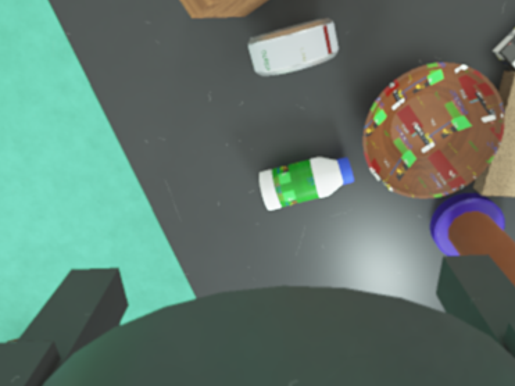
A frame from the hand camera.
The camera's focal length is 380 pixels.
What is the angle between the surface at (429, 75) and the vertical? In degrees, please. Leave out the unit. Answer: 45
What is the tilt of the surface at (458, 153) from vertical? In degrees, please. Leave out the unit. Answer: 47
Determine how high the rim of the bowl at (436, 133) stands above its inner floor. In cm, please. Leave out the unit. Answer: 3.5
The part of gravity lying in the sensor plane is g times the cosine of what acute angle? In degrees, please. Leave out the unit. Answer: 64
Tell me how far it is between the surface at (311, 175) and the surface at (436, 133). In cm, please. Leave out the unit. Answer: 15.7
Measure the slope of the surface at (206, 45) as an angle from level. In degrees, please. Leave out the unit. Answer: 0
